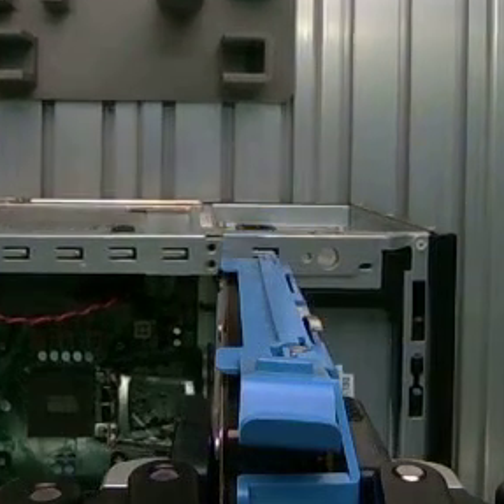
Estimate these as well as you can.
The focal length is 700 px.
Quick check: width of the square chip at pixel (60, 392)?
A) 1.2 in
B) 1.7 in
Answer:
B
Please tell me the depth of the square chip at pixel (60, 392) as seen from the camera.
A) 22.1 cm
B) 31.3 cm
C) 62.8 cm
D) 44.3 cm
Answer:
D
